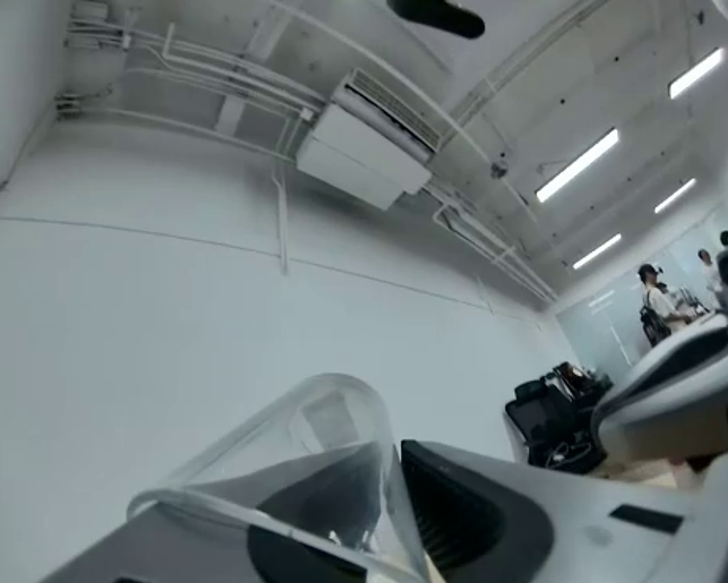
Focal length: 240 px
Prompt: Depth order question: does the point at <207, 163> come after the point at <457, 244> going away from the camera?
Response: Nope

